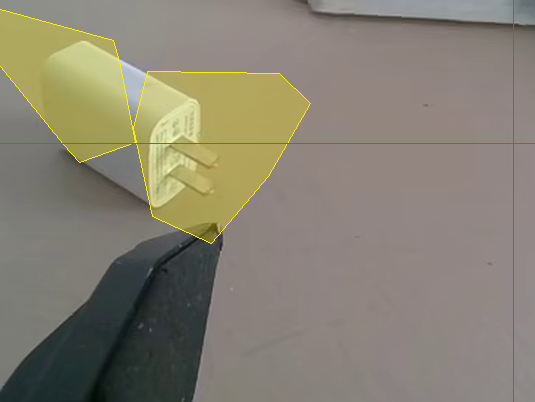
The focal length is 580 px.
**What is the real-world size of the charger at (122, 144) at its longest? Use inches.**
Roughly 2.3 inches.

